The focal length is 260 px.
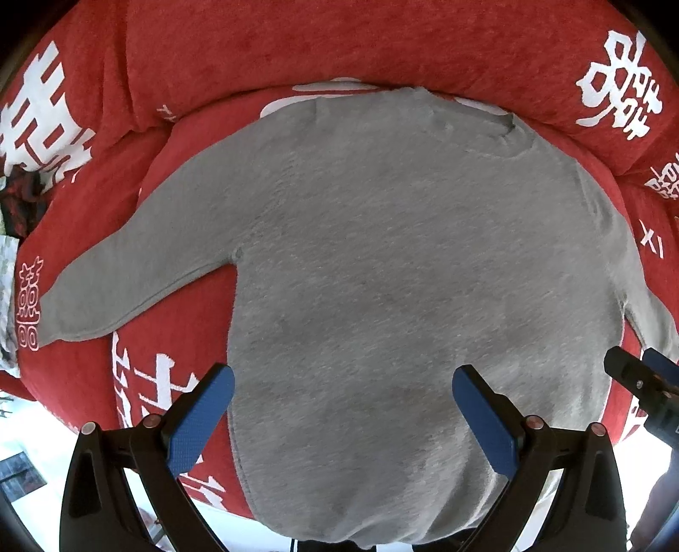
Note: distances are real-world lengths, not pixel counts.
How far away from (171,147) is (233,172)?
6.00 inches

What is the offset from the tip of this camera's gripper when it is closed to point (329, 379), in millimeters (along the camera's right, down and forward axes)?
(-9, 29, 43)

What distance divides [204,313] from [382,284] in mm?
150

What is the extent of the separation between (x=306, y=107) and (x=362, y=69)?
7.3 centimetres

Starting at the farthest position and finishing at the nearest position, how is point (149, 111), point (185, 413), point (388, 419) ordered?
point (149, 111), point (388, 419), point (185, 413)

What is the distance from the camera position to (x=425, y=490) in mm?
152

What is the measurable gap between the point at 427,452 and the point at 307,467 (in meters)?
0.091

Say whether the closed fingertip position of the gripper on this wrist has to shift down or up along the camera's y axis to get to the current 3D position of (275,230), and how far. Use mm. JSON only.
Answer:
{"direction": "up", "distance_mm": 77}

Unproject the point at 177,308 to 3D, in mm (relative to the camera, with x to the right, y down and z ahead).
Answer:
(-151, 20, 207)

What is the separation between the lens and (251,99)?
0.237m

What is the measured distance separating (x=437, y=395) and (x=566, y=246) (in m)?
0.188

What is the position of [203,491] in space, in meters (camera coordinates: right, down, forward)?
(-0.145, 0.213, 0.182)

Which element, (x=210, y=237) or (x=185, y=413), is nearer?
(x=185, y=413)

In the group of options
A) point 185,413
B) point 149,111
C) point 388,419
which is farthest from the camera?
point 149,111

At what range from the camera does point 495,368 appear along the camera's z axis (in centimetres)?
16.9

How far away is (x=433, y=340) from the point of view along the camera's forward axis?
0.175 metres

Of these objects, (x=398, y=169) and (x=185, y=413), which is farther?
(x=398, y=169)

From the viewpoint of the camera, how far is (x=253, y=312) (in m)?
0.181

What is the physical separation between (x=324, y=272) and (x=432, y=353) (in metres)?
0.096

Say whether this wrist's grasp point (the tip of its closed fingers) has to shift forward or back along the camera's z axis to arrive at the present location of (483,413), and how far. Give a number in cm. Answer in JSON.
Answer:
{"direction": "back", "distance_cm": 5.5}

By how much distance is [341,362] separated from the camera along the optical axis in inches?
6.90

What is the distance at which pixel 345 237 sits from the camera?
18.6 cm

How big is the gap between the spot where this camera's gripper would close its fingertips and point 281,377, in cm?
7.0

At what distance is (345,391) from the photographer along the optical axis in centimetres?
17.1

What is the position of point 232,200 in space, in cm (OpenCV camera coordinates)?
(-9.1, -7.2, 19.6)

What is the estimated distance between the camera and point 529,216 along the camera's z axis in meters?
0.186

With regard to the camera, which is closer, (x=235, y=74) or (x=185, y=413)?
(x=185, y=413)
